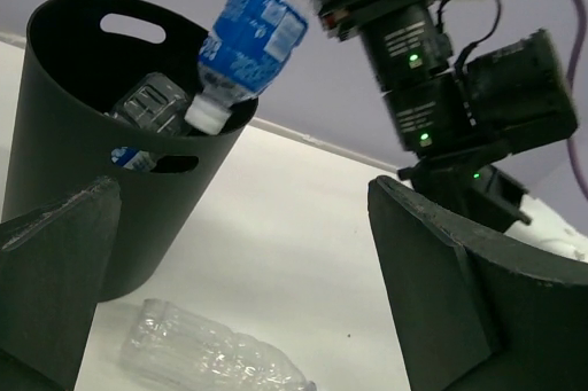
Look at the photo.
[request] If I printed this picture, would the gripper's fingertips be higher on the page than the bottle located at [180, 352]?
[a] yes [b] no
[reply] [a] yes
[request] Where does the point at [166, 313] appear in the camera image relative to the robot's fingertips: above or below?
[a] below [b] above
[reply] [a] below
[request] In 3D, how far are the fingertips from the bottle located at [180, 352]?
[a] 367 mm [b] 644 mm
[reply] [a] 367 mm
